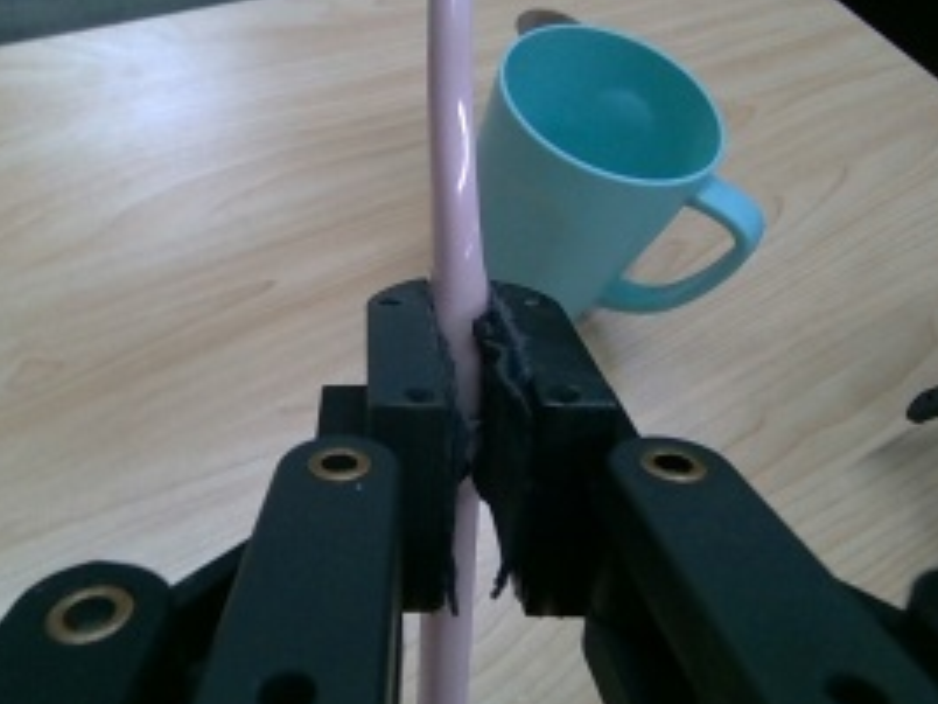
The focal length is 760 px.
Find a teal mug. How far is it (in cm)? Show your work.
Pixel: (600, 131)
Endpoints: (605, 28), (628, 310)
Apparent span = √((628 − 605)² + (310 − 28)²) = 283 px
Real span ≈ 11.6 cm
Depth = focal length × real span ÷ apparent span = 760 × 11.6 ÷ 283 = 31.2 cm
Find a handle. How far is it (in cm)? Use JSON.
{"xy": [722, 204], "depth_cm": 27.1}
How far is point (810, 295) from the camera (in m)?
0.388
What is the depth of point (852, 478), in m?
0.331
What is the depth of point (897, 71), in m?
0.528
